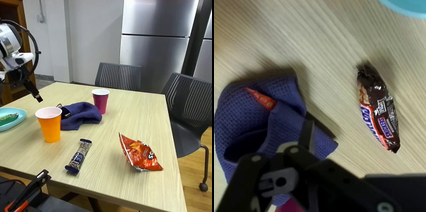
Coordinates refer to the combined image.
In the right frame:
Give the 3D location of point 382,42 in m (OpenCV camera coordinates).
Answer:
(0.062, -0.063, 0.211)

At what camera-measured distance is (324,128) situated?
31.3 centimetres

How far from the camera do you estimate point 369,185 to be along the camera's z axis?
7.9 cm

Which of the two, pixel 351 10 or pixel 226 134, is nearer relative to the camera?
pixel 351 10

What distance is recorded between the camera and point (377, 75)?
0.220 meters

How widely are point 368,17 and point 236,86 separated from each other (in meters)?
0.163

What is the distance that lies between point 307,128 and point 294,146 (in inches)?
1.13

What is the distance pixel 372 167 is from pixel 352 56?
21.9 centimetres

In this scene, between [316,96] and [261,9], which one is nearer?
[261,9]

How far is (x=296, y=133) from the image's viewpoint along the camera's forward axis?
28.0 cm

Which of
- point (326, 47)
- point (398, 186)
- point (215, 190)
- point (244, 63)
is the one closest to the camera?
point (398, 186)

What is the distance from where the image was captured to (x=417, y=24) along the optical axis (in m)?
0.194

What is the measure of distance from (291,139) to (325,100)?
6.6cm

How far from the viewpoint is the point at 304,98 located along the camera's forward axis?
27.7 cm

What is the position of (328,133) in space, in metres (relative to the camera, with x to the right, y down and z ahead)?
(0.013, 0.041, 0.320)

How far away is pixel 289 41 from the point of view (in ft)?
0.741

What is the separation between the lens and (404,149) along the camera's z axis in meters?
0.322
